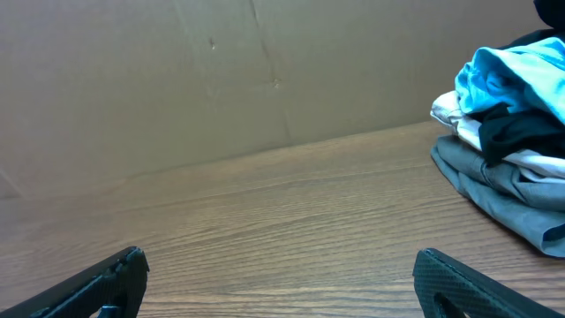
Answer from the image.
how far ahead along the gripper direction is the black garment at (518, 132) It's 19.9 centimeters.
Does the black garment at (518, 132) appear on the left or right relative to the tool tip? Looks like right.
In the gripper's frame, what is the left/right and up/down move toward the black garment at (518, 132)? Move 23.8 centimeters to the right and 2.4 centimeters down.
